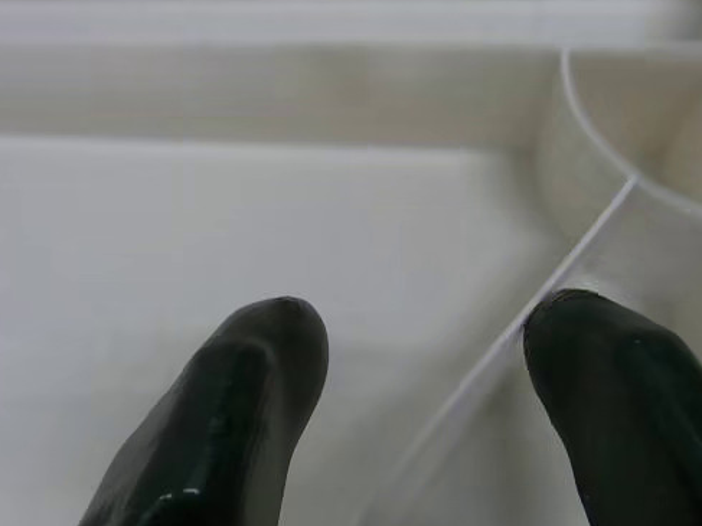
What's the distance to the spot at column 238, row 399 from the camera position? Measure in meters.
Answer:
Approximately 0.065m.
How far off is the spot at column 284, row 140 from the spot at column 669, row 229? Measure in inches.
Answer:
Approximately 3.9in.
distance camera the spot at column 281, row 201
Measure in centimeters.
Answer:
Approximately 15.6cm.
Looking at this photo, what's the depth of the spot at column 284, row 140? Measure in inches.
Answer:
Approximately 6.4in.
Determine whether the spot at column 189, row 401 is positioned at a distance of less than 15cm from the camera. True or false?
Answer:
True.
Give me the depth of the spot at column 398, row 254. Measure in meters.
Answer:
Approximately 0.138m.
